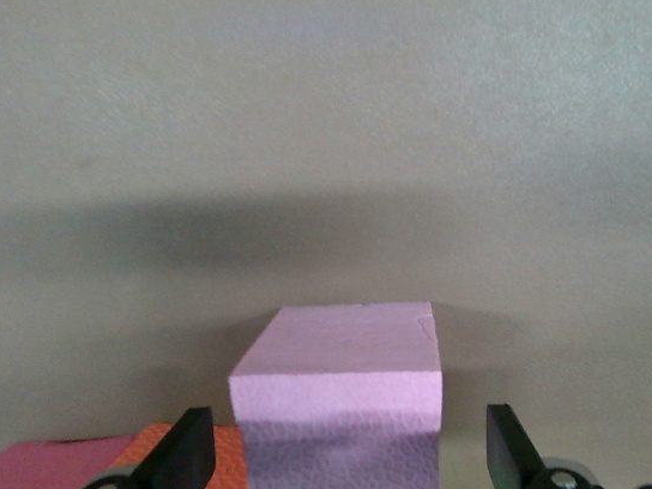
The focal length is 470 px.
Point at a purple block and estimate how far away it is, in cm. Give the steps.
Pixel: (337, 386)
Edges: (235, 416), (440, 416)
Span in the image = 440 - 235 = 205 px
True span ≈ 5.8 cm
Depth = focal length × true span / span in the image = 470 × 5.8 / 205 = 13.3 cm
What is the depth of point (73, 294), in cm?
18.7
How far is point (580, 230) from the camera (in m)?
0.179
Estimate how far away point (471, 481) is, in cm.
20.3
